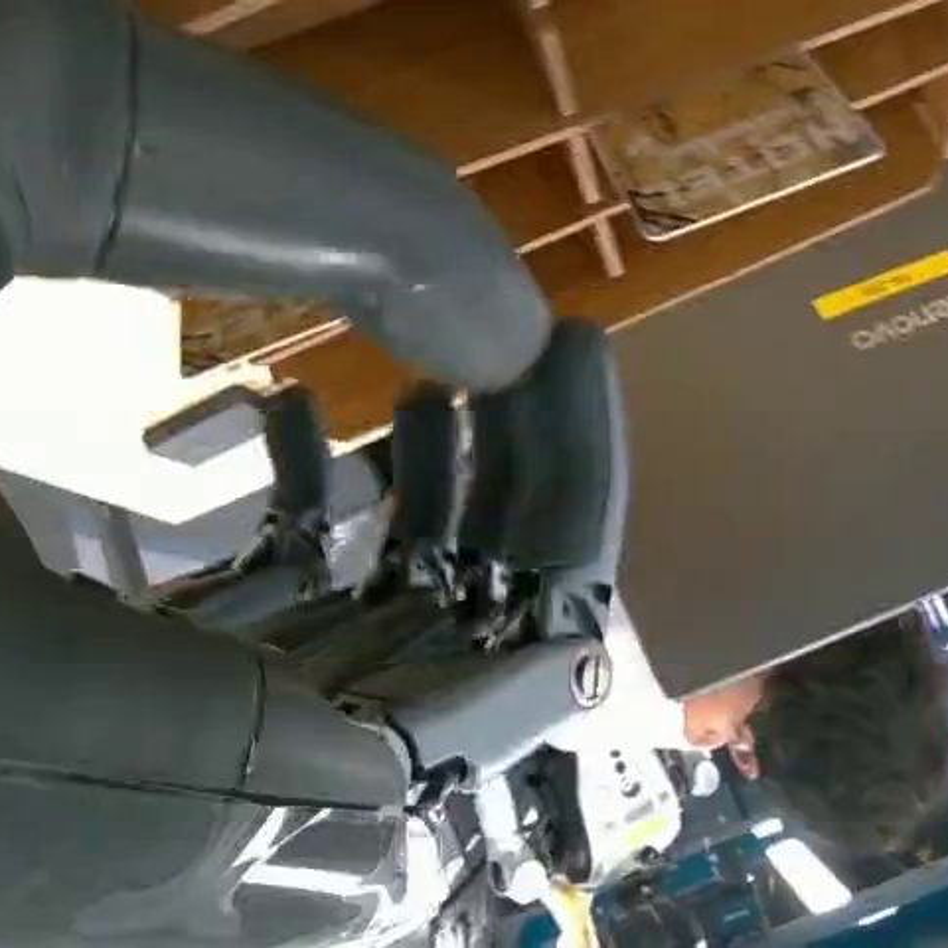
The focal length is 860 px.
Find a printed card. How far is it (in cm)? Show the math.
Location: (735, 141)
Edge pixels: (617, 185), (846, 98)
Apparent size = √((846 − 617)² + (185 − 98)²) = 245 px
Physical size ≈ 5.6 cm
Depth = focal length × physical size / apparent size = 860 × 5.6 / 245 = 19.7 cm
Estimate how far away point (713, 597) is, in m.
0.366
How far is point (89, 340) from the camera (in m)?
0.409
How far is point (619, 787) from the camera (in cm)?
215.0
